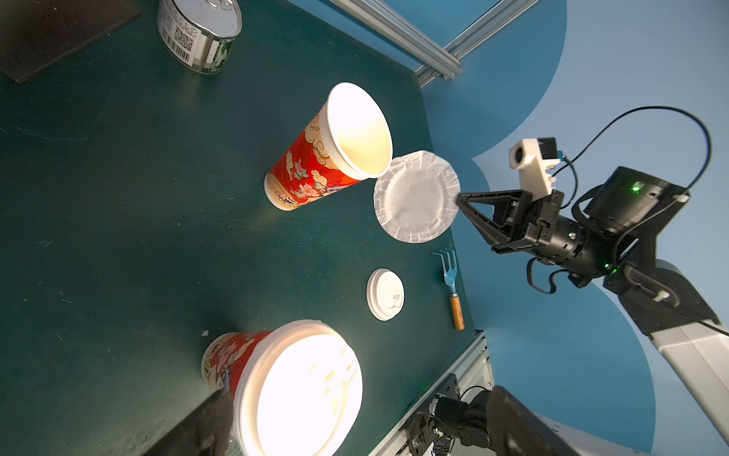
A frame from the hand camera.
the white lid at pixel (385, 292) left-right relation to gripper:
right
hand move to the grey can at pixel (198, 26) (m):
0.167 left; 0.159 up; 0.271 forward
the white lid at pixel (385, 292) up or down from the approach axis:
down
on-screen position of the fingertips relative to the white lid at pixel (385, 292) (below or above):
below
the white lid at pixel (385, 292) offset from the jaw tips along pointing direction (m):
0.319
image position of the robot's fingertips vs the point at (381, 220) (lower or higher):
lower
